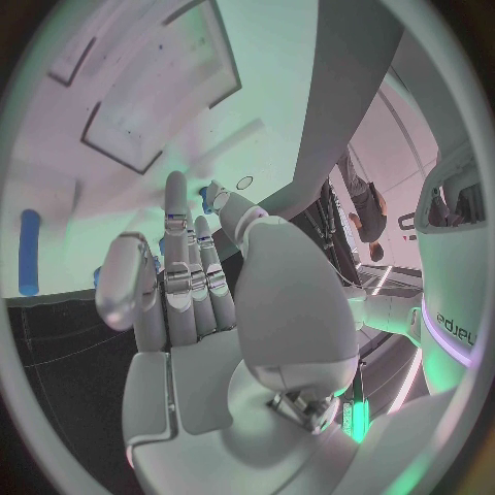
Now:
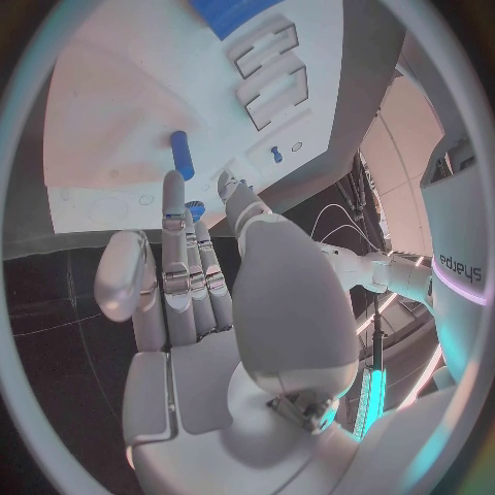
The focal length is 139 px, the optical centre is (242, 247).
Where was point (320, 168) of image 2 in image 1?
[284, 201]
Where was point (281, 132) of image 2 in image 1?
[210, 165]
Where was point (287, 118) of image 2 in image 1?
[216, 139]
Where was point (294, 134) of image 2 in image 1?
[237, 165]
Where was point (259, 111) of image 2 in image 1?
[130, 139]
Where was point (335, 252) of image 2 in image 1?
hidden
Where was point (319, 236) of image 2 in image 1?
hidden
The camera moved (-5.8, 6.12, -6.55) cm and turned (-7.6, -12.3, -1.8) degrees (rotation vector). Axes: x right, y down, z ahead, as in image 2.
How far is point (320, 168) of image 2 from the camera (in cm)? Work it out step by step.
Match in image 1: (284, 201)
Lens distortion: too large to triangulate
Depth by eye ≈ 36.3 cm
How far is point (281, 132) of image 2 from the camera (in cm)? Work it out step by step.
Match in image 1: (210, 165)
Lens distortion: too large to triangulate
Depth by eye ≈ 17.1 cm
